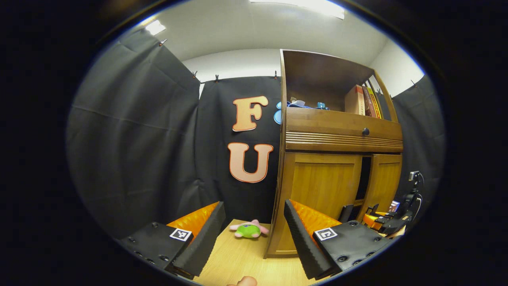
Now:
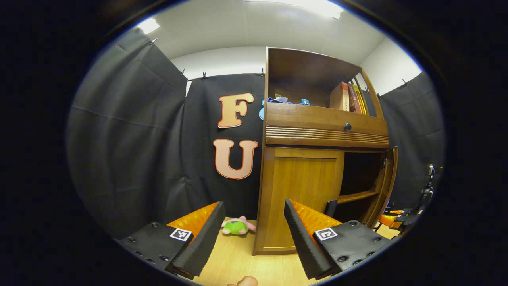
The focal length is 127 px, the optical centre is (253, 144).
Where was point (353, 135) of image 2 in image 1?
[370, 140]
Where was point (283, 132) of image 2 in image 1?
[304, 137]
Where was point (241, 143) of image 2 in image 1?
[256, 147]
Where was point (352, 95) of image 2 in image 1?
[367, 98]
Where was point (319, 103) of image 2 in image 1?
[335, 106]
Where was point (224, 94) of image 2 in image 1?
[238, 97]
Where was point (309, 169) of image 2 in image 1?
[328, 174]
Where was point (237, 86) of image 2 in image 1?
[251, 89]
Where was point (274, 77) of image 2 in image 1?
[289, 80]
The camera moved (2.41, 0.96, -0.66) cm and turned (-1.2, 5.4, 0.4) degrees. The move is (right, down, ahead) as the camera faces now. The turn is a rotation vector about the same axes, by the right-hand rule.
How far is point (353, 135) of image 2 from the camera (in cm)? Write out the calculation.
In image 1: (370, 140)
Lens distortion: too large to triangulate
Estimated depth ≈ 34.8 cm
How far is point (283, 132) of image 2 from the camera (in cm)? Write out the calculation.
In image 1: (304, 137)
Lens distortion: small
Without the rotation = (304, 137) rotated by (1.2, -5.4, -0.4) degrees = (291, 134)
Disparity in x = 291 − 283 = 8 px, too small to triangulate
Estimated depth ≈ 36.9 cm
